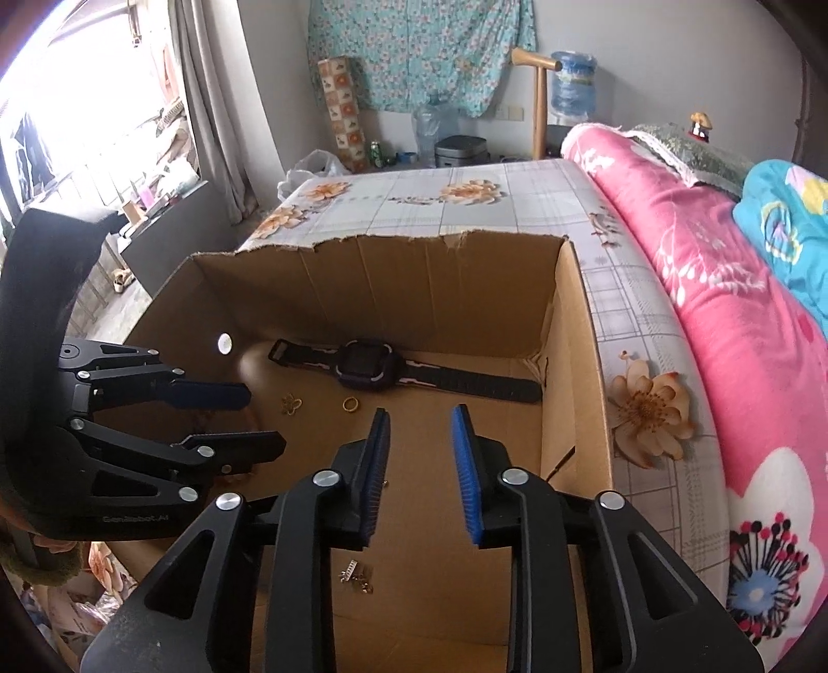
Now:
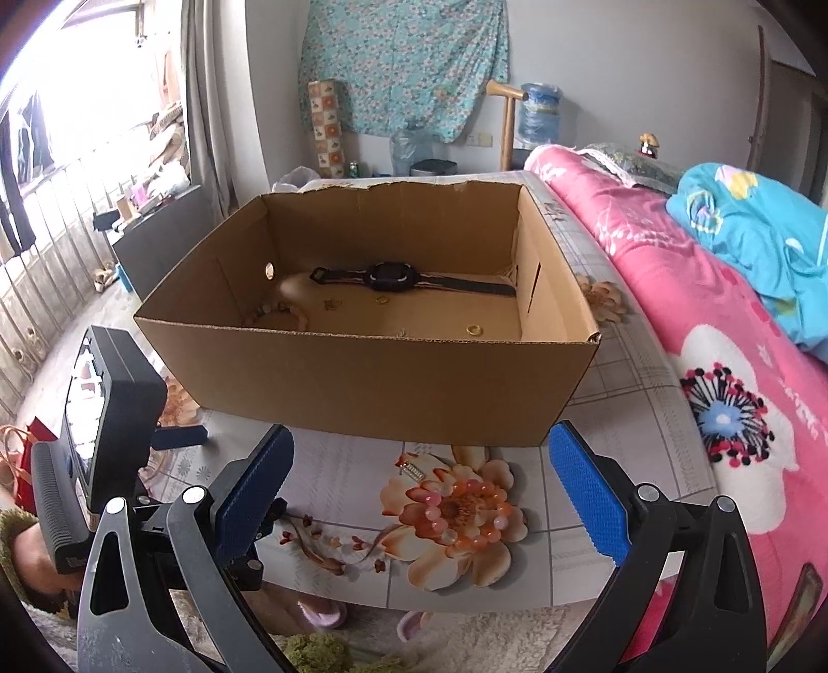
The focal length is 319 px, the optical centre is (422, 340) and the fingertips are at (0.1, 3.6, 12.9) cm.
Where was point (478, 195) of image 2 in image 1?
[483, 252]
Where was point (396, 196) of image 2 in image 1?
[358, 258]
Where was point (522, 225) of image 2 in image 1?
[558, 301]
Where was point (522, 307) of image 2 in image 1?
[546, 430]
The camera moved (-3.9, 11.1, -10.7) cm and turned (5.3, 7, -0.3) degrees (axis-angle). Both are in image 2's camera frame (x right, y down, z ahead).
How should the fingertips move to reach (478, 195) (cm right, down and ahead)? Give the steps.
In image 1: (483, 252)
Lens distortion: too large to triangulate
Depth by eye: about 28.9 cm
Right of the camera: about 5.5 cm
Down from the camera: about -14.4 cm
Offset = (right, down, depth) - fingertips = (5.5, -14.4, 28.9) - (0.1, 3.6, 12.9) = (5.4, -18.0, 16.0) cm
Would closing now pinch that exact spot? no
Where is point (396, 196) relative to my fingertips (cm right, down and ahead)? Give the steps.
In image 1: (358, 258)
Lens distortion: too large to triangulate
Depth by eye: about 29.8 cm
Right of the camera: about -2.7 cm
Down from the camera: about -14.5 cm
Offset = (right, down, depth) - fingertips = (-2.7, -14.5, 29.8) - (0.1, 3.6, 12.9) = (-2.8, -18.1, 16.9) cm
Would closing now pinch that exact spot? no
